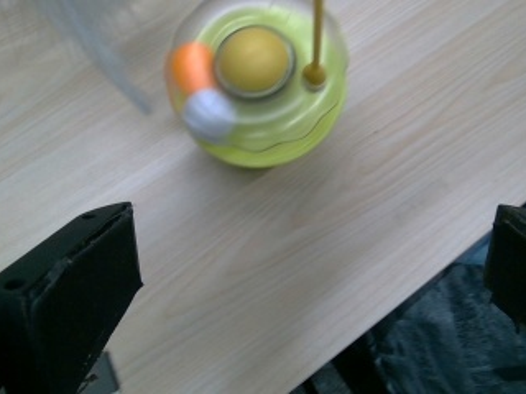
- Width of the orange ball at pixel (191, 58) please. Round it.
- 2cm.
